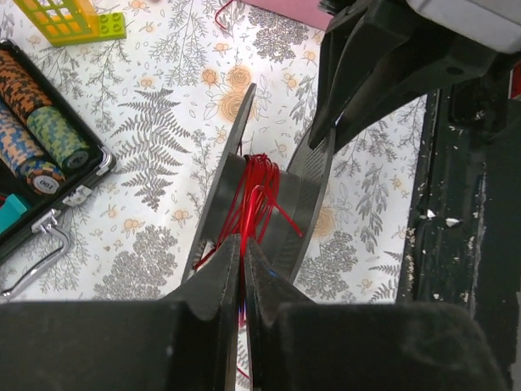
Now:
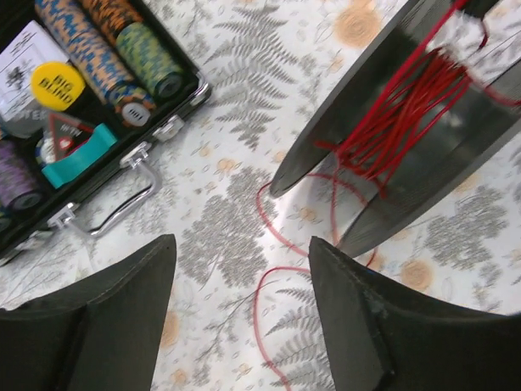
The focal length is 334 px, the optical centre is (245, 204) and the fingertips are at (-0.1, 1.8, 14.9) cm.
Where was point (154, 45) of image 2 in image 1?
[61, 125]
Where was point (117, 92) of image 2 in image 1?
[28, 166]
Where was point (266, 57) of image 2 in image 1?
[163, 131]
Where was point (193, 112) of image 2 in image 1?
[101, 179]
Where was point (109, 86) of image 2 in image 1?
[19, 161]
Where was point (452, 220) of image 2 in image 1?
[318, 259]
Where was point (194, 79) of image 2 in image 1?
[99, 153]
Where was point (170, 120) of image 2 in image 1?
[78, 190]
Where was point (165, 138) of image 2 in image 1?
[75, 204]
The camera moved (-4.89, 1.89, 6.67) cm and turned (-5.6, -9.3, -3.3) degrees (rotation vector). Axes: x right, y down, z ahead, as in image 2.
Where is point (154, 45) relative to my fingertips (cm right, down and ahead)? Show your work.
In image 1: (61, 125)
Lens distortion: small
With the camera's turn undone = (61, 125) rotated by (5.6, 9.3, 3.3) degrees = (128, 88)
Shift in y = 88 - 45 = 43 px
Pixels from centre = 88 - 204 = -116 px
Depth = (focal length · move down - pixels from centre · move ahead) / shift = (334 · 1.89 - (-116) · 6.67) / 43 = (631.26 - (-773.72)) / 43 = 1404.98 / 43 = 32.7 cm
Right of the camera ≈ -9.0 cm
Down from the camera ≈ -15.7 cm
From the fingertips = (right, down, depth) - fingertips = (-9.0, -15.7, 32.7) - (-0.1, 1.8, 14.9) = (-8.9, -17.5, 17.8) cm
Between the fingers? no
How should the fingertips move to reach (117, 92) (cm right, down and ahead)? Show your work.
In image 1: (28, 166)
Lens distortion: small
With the camera's turn undone = (28, 166) rotated by (5.6, 9.3, 3.3) degrees = (99, 127)
Shift in y = 127 - 92 = 35 px
Pixels from centre = 127 - 204 = -77 px
Depth = (focal length · move down - pixels from centre · move ahead) / shift = (334 · 1.89 - (-77) · 6.67) / 35 = (631.26 - (-513.59)) / 35 = 1144.85 / 35 = 32.7 cm
Right of the camera = (x - centre x) · depth / focal length = (117 - 245) · 32.7 / 334 = -12.5 cm
Down from the camera = (y - centre y) · depth / focal length = (92 - 204) · 32.7 / 334 = -11.0 cm
From the fingertips = (right, down, depth) - fingertips = (-12.5, -11.0, 32.7) - (-0.1, 1.8, 14.9) = (-12.4, -12.8, 17.8) cm
Between the fingers? no
